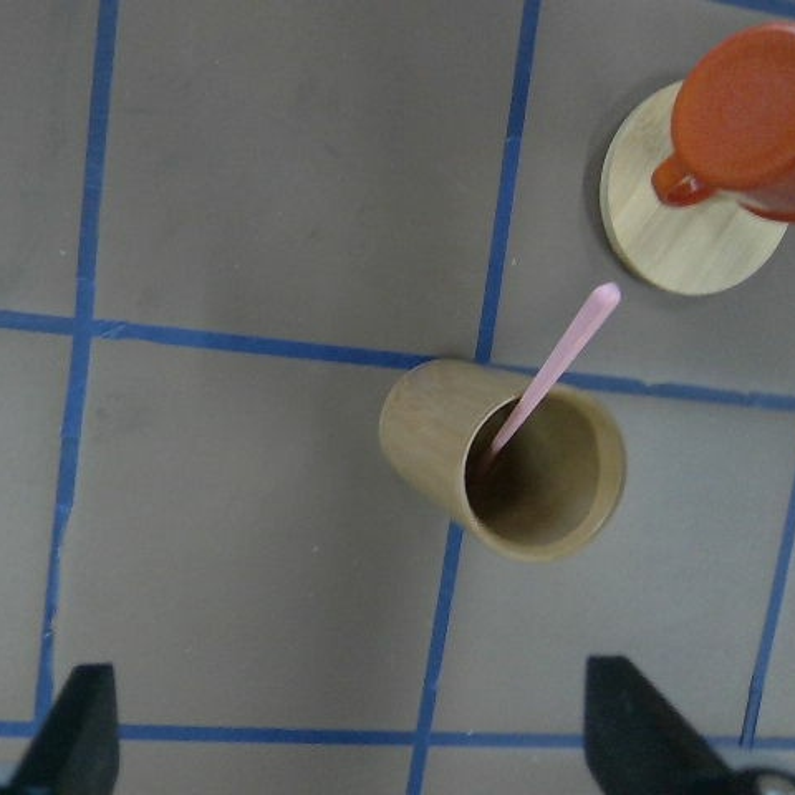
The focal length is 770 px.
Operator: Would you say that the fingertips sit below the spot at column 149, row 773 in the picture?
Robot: no
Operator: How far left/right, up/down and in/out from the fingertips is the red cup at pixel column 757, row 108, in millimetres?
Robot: right: 178, up: 157 and forward: 169
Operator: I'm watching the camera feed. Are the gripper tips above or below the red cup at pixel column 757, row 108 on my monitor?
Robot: below
